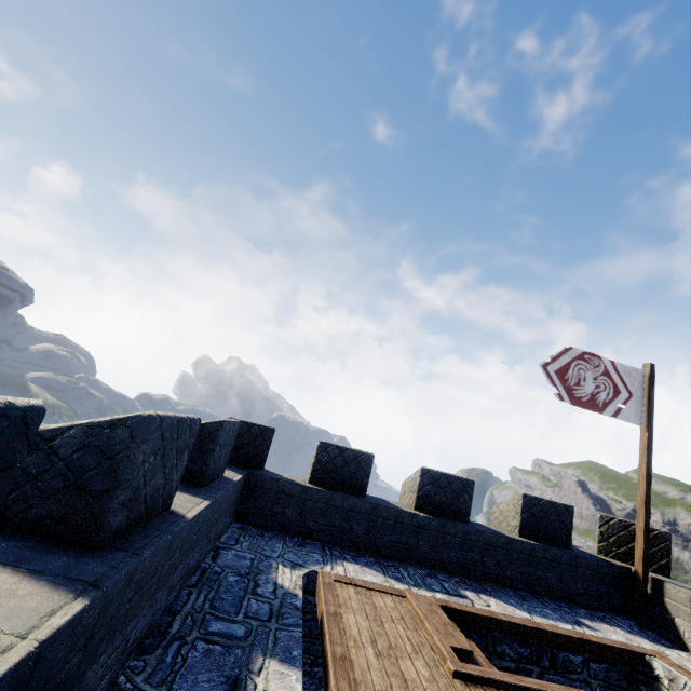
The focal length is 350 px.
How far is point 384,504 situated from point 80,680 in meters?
6.32

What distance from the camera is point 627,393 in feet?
27.4

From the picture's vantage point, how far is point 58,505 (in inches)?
96.0

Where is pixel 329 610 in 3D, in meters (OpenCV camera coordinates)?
(-0.20, 3.45, 4.50)

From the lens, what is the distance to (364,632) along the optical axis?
168 inches

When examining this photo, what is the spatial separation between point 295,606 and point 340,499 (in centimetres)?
309

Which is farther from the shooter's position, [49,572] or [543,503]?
[543,503]

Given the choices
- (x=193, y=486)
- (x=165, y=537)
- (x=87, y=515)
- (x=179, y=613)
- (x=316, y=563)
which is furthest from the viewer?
(x=316, y=563)

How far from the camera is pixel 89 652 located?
201 cm

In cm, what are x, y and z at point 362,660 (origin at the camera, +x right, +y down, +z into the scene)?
(18, 338, 371)

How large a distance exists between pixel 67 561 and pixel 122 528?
476mm

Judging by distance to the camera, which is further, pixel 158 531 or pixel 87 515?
pixel 158 531

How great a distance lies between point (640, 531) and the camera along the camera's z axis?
765 cm

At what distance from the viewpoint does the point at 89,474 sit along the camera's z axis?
98.7 inches

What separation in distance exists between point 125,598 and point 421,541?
655cm

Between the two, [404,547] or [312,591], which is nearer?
[312,591]

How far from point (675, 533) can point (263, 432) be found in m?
103

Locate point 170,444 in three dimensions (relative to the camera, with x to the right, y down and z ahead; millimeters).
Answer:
(-1602, 902, 3154)

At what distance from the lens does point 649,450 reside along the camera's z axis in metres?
8.04

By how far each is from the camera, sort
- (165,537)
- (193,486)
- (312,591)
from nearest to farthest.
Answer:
(165,537) < (193,486) < (312,591)

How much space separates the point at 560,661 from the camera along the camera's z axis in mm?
5961

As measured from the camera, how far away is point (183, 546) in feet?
11.6

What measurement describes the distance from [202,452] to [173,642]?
2191mm
